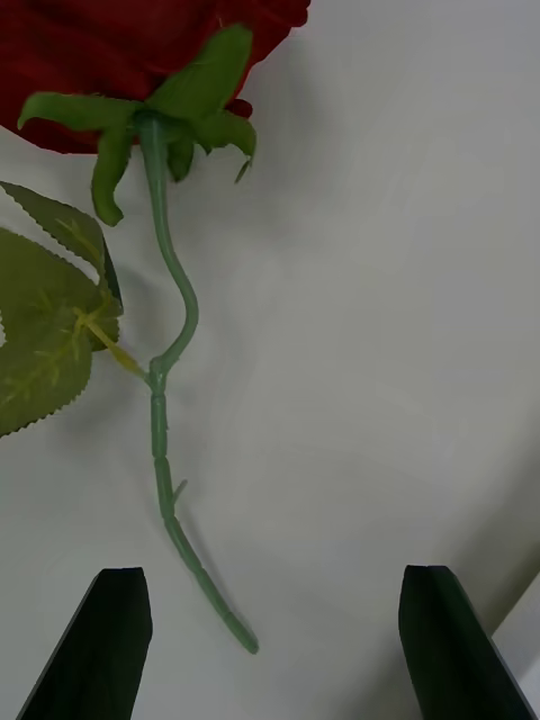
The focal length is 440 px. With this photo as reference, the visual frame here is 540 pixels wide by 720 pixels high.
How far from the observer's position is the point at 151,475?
205 mm

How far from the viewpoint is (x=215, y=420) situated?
0.198 meters

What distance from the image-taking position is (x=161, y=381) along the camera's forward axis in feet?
0.629

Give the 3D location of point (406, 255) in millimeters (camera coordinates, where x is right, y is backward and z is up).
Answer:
(58, -180, 43)

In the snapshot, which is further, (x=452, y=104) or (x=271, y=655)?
(x=271, y=655)

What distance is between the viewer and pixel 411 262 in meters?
0.181

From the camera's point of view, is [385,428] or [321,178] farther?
[385,428]

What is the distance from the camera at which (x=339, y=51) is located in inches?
6.40

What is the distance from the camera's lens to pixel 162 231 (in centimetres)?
17.1

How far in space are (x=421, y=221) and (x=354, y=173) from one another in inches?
1.29

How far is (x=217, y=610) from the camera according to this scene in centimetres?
22.2

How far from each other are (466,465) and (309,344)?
0.093 m

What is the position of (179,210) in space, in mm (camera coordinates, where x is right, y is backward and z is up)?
(-34, -177, 60)

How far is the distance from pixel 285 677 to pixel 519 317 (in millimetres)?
217

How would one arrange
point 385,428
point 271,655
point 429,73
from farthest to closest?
1. point 271,655
2. point 385,428
3. point 429,73

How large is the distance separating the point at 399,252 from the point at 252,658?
21.7 cm

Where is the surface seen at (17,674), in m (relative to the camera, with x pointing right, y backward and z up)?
(-0.132, -0.235, -0.168)

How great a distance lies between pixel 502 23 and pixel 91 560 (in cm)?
28.7

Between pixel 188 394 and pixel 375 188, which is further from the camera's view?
pixel 188 394

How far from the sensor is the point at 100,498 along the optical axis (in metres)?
0.208

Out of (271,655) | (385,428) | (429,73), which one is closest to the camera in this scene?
(429,73)

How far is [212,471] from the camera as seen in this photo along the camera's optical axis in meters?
0.204
